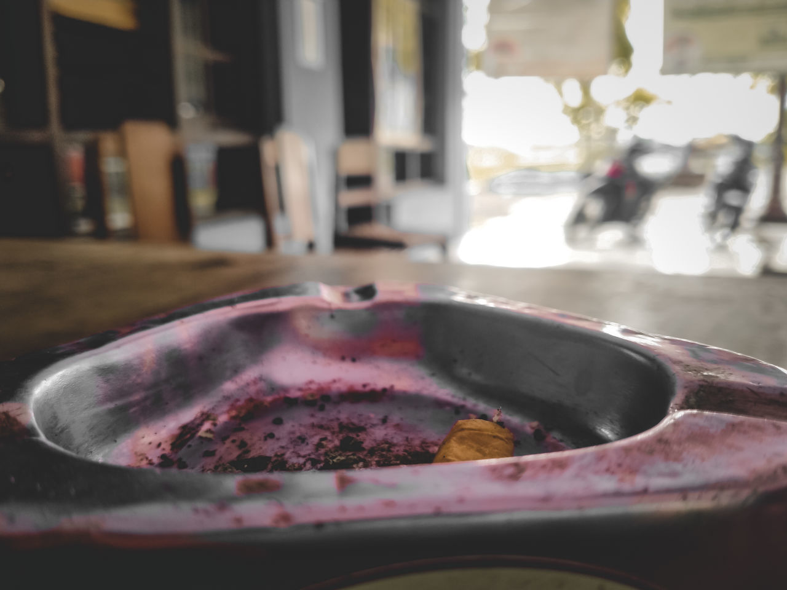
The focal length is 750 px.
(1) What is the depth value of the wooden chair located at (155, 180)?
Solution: The camera is 2914 mm from the wooden chair located at (155, 180).
